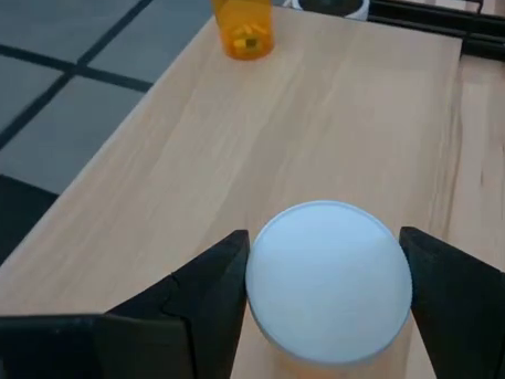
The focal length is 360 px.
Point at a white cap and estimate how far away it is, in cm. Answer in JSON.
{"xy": [327, 279], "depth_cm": 9.3}
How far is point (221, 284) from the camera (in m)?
0.076
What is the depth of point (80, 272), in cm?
17.2
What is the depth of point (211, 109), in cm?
23.2
